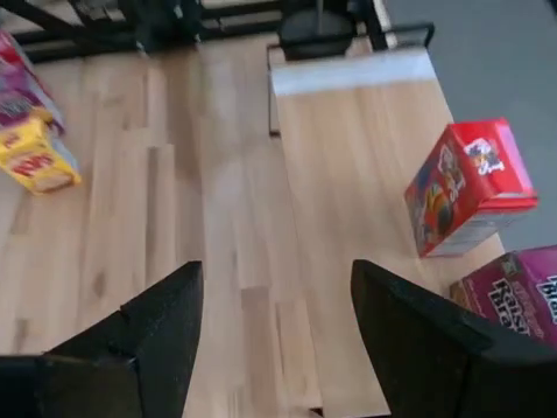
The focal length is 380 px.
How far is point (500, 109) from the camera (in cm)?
158.8
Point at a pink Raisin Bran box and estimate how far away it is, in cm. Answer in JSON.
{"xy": [533, 291], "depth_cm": 23.3}
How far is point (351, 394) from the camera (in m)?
0.323
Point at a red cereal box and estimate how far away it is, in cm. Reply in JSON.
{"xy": [470, 193], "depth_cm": 27.1}
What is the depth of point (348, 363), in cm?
33.3
